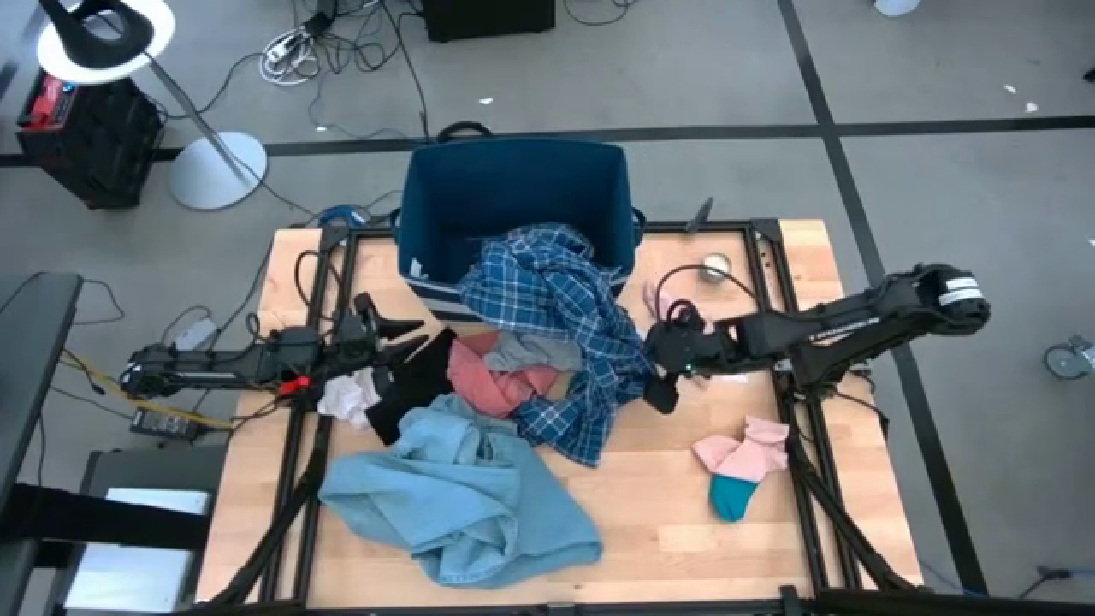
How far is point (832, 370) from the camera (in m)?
0.88
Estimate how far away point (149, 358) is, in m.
0.86
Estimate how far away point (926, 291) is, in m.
0.73
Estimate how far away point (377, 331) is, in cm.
90.3
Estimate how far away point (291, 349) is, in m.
0.79
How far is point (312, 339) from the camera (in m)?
0.80
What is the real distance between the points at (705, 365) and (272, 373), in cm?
66.3
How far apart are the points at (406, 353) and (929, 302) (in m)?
0.77
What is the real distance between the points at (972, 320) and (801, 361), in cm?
26.9
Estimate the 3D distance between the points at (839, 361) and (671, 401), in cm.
27.0
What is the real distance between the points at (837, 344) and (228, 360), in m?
0.97
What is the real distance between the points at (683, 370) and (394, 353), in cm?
46.8
